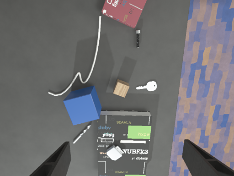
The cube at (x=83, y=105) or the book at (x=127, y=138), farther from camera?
the book
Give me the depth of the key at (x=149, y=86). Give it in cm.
38.3 cm
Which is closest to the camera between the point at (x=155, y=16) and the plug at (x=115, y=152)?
the point at (x=155, y=16)
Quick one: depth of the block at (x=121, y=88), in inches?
14.0 in
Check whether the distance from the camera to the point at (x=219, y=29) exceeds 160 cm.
nope
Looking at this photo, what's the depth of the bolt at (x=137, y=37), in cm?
34.1 cm
